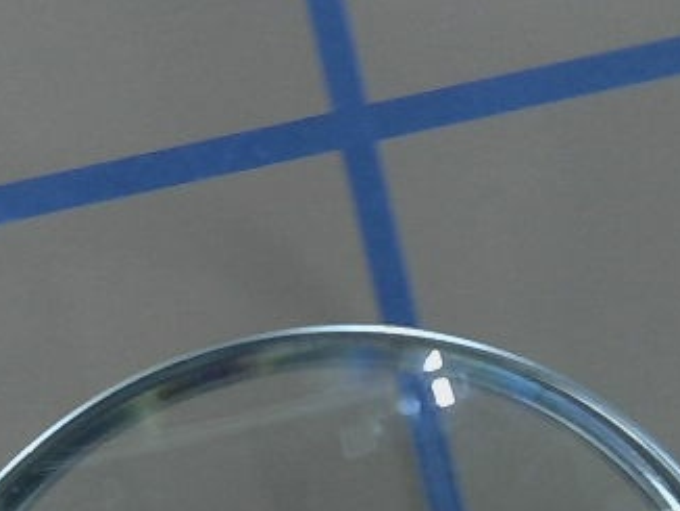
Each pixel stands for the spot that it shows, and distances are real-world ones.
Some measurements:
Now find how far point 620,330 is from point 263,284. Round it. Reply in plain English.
Taking depth into account, point 263,284 and point 620,330 are 10 centimeters apart.
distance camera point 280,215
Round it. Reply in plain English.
The range from the camera to point 280,215 is 26 centimeters.
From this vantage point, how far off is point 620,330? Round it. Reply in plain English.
The depth at point 620,330 is 27 centimeters.
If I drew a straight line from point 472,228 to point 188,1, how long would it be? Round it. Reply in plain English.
The direct distance between point 472,228 and point 188,1 works out to 10 centimeters.
